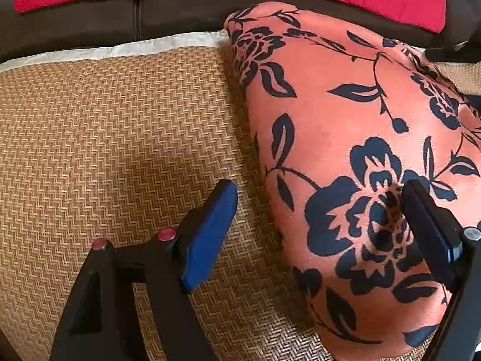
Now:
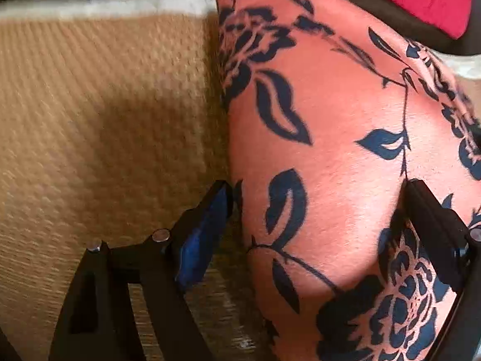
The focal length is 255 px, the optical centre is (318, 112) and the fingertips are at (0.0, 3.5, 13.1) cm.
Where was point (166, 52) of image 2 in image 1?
[189, 75]
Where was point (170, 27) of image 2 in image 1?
[189, 56]
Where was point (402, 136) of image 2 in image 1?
[373, 89]
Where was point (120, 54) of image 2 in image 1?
[152, 78]
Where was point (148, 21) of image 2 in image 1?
[170, 54]
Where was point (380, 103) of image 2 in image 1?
[350, 70]
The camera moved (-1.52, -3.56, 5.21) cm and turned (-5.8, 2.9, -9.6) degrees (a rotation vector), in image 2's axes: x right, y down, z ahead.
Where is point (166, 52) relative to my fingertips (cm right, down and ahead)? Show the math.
In image 1: (189, 75)
Lens distortion: large, but it mostly cancels out here
Without the rotation = (189, 75) rotated by (5.8, -2.9, 9.6) degrees = (180, 23)
Parallax in y = 23 - 52 = -29 px
Pixels from centre = 23 - 112 = -89 px
Depth = (focal length * move down - pixels from centre * move ahead) / parallax = (255 * (-3.56) - (-89) * 5.21) / (-29) = (-907.8 - (-463.69)) / (-29) = -444.11 / (-29) = 15.3 cm
Right of the camera: about -10.7 cm
Down from the camera: about -4.2 cm
From the fingertips = (right, down, depth) - fingertips = (-10.7, -4.2, 15.3) - (0.0, 3.5, 13.1) = (-10.7, -7.7, 2.2) cm
Would the fingertips close on that exact spot? no
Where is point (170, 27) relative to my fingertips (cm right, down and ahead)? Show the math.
In image 1: (189, 56)
Lens distortion: too large to triangulate
Estimated depth: about 17.0 cm
Right of the camera: about -11.7 cm
Down from the camera: about -6.7 cm
From the fingertips = (right, down, depth) - fingertips = (-11.7, -6.7, 17.0) - (0.0, 3.5, 13.1) = (-11.7, -10.2, 3.9) cm
Would the fingertips close on that exact spot? no
